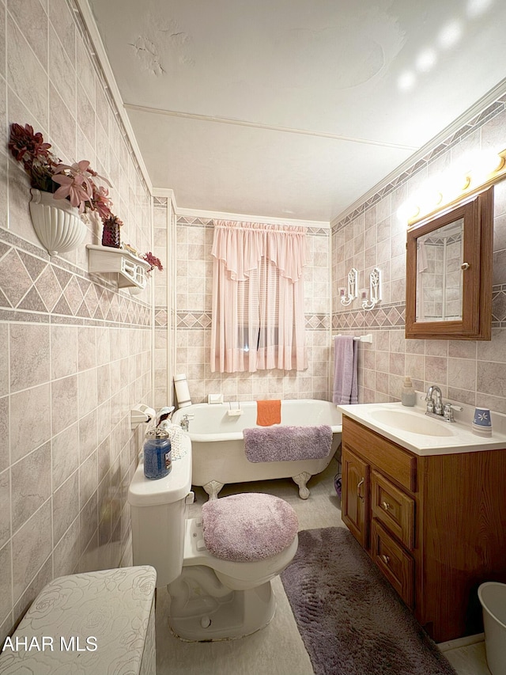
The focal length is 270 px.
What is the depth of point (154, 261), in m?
1.69
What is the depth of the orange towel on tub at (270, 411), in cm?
263.3
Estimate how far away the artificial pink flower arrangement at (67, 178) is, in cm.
66.2
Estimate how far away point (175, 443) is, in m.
1.39
